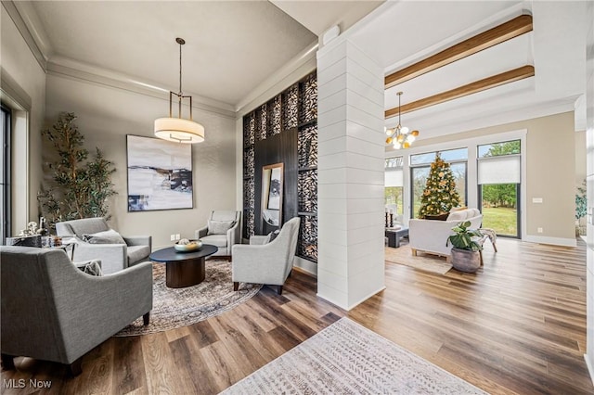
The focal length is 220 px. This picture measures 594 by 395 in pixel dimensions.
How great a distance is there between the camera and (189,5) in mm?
2586

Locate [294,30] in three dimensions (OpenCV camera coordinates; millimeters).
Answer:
(-32, -2278, 3037)

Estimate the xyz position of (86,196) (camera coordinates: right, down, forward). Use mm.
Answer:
(-3449, -23, 3664)

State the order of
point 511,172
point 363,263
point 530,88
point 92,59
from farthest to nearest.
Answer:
point 511,172 > point 530,88 > point 92,59 > point 363,263

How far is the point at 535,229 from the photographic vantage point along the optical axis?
5223mm

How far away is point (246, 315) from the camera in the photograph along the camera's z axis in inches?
87.0

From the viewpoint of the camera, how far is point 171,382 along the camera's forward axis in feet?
4.69

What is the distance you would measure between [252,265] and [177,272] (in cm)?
101

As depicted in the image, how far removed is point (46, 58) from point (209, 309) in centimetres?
446

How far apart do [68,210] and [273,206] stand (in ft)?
10.7

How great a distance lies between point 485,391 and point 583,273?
11.5 feet

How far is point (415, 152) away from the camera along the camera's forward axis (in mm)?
7055

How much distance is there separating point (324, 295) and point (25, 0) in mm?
4715

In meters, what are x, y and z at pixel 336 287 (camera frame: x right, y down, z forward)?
(0.43, 0.99, 2.43)

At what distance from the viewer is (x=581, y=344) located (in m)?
1.74

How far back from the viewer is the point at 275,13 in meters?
2.74

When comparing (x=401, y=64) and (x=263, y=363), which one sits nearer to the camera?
(x=263, y=363)

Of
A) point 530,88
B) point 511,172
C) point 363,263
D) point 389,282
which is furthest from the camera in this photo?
point 511,172

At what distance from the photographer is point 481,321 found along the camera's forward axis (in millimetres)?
2078

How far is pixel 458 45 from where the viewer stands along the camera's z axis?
3.16 meters

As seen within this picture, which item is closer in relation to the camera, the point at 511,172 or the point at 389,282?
the point at 389,282

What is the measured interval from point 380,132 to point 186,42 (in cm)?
302

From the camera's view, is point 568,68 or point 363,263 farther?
point 568,68
